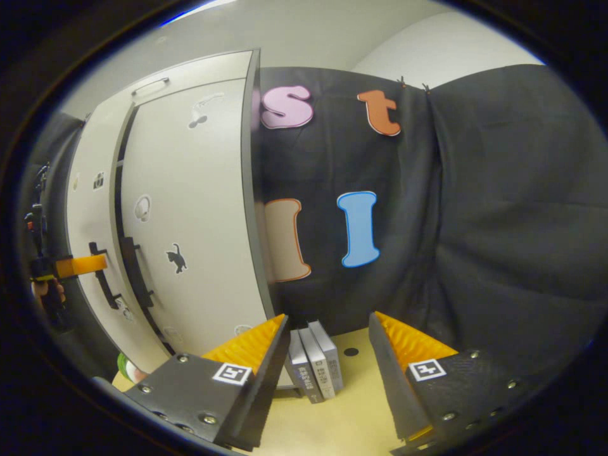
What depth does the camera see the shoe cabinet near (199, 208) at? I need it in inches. 11.5 in
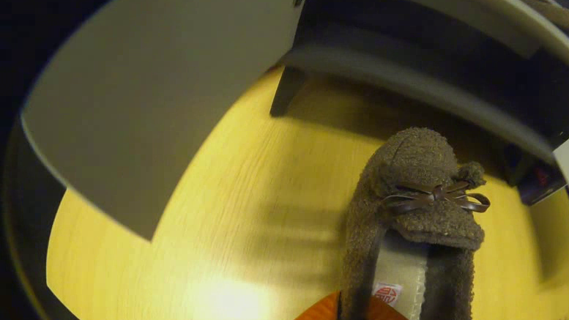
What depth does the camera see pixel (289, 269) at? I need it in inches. 7.4 in
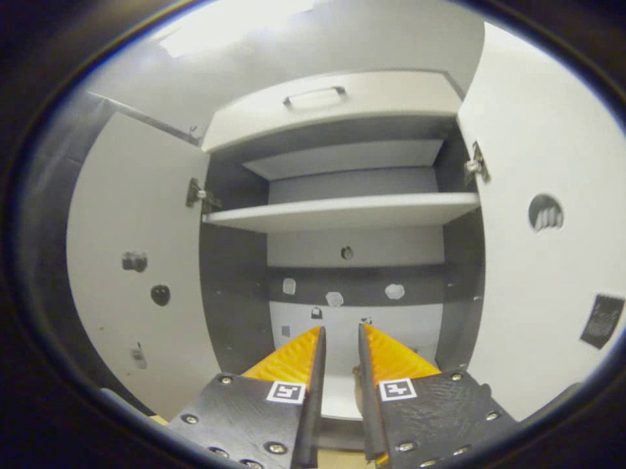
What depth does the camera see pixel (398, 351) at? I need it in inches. 3.7 in
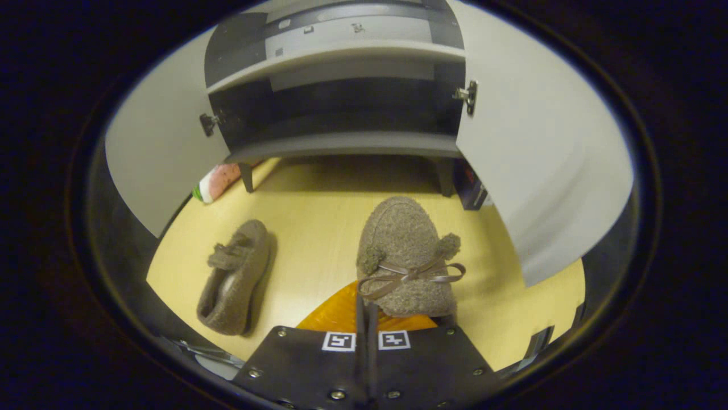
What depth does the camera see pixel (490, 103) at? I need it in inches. 6.0 in
